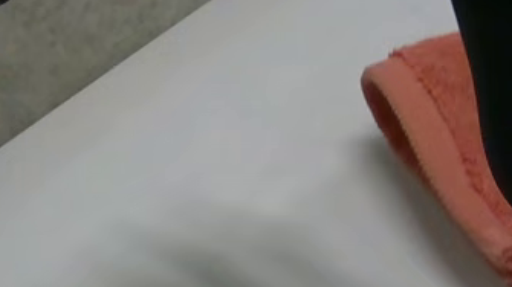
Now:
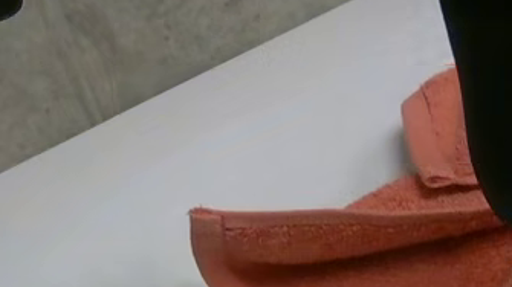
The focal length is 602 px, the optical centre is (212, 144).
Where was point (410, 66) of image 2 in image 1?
[323, 27]
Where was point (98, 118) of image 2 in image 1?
out of view
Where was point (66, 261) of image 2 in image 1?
out of view
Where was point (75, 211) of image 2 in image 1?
out of view
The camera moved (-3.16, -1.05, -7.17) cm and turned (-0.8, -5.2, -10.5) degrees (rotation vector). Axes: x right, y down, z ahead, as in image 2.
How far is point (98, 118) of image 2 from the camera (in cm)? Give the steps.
Match in image 1: out of view, so can't triangulate
Estimated depth: about 67.0 cm
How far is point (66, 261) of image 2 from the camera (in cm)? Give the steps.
Match in image 1: out of view, so can't triangulate
Estimated depth: about 46.7 cm
